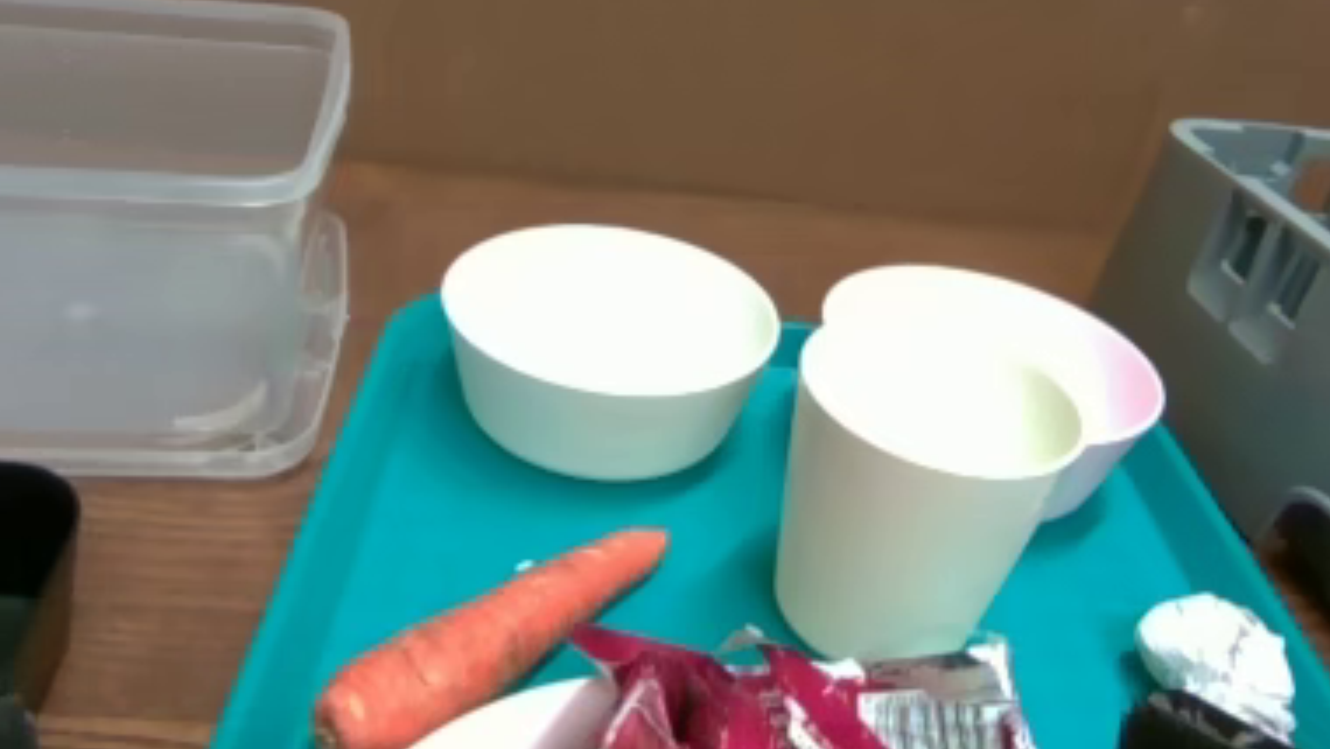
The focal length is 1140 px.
After an up-down flip of the picture, where would the carrot at column 428, row 677 sit relative to the cup at column 960, row 414: left or right?
A: left
B: right
A
From the camera's spot, on which side of the carrot at column 428, row 677 should I tell someone to look for the cup at column 960, row 414, right or left?
A: left
B: right
B
